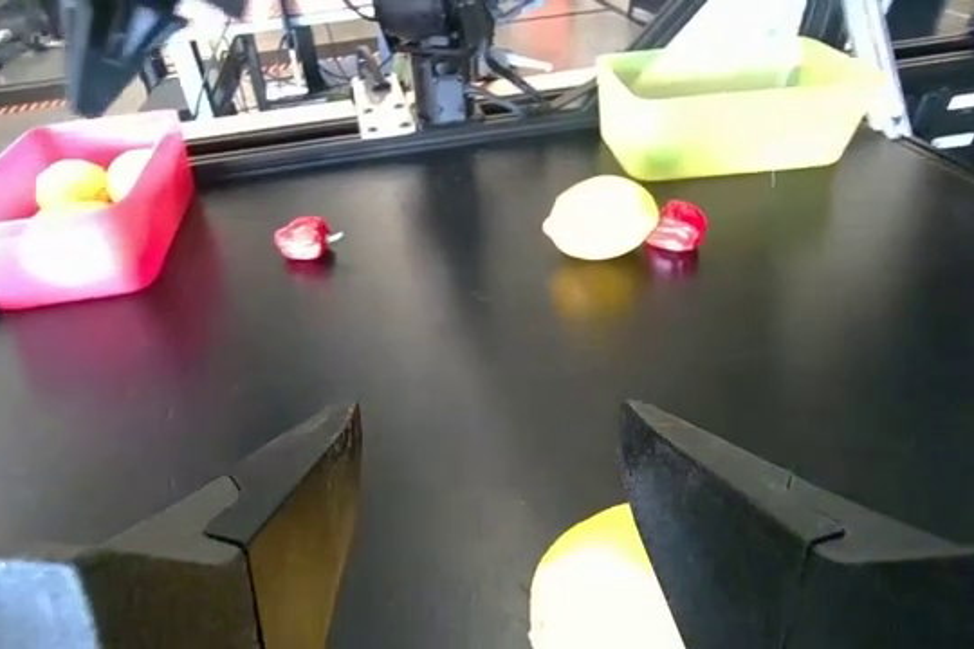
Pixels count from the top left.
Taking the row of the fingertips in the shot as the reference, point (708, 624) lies below it.
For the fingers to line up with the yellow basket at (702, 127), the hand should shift 18 cm right.
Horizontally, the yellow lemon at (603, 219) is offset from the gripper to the right.
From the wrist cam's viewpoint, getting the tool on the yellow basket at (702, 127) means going up.
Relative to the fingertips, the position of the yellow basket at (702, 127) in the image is higher.
